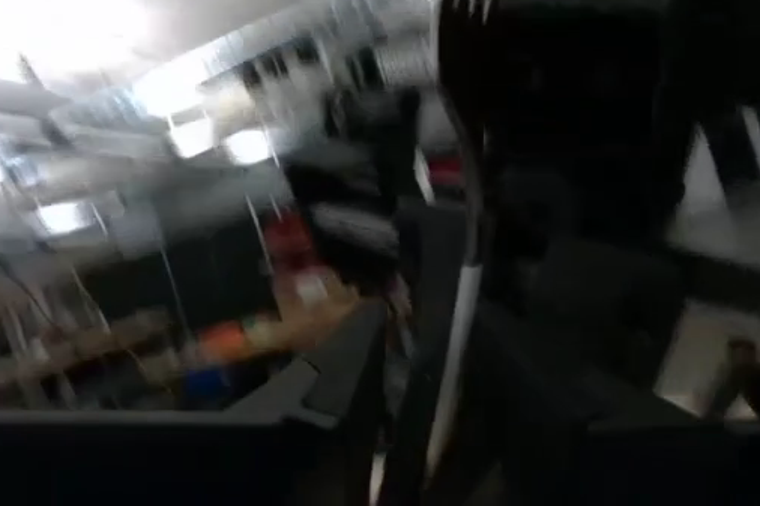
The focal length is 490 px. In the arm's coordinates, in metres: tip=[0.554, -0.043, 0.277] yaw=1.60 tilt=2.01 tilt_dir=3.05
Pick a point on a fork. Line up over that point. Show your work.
Fork: at (461, 304)
Where the gripper would land: (442, 351)
Offset right in the image ≈ 0.007 m
Offset up in the image ≈ 0.001 m
Image right, in the arm's axes = (cos(yaw), sin(yaw)) = (cos(1.60), sin(1.60)) = (-0.029, 1.000)
Image up, in the arm's axes = (-sin(yaw), cos(yaw)) = (-1.000, -0.029)
Move = offset right × image right + offset up × image up = 0.007 × (-0.029, 1.000) + 0.001 × (-1.000, -0.029) = (-0.001, 0.007) m
New position = tip + move = (0.554, -0.043) + (-0.001, 0.007) = (0.553, -0.036) m
Distance to move = √((-0.001)² + 0.007²) = 0.007 m
Lined up already (within 0.02 m)? 0.007 < 0.02, so yes
